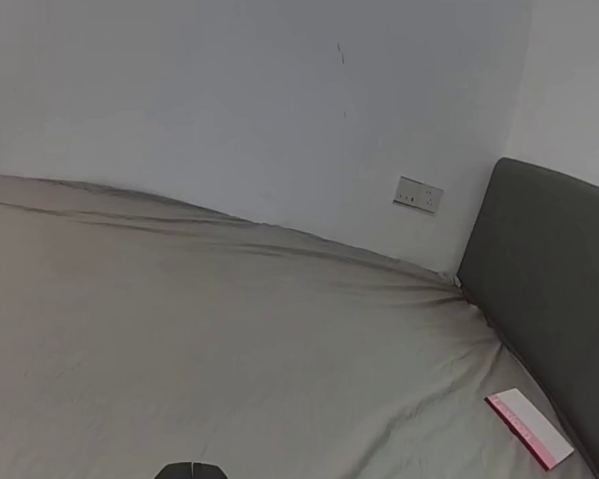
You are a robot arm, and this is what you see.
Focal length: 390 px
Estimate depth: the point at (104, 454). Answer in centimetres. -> 34.9cm.
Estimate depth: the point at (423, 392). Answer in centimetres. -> 67.8cm.
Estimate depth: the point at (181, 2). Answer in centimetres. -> 113.9cm.
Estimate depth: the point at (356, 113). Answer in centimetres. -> 130.5cm.
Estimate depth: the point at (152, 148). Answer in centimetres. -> 128.6cm.
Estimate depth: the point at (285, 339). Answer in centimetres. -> 71.6cm.
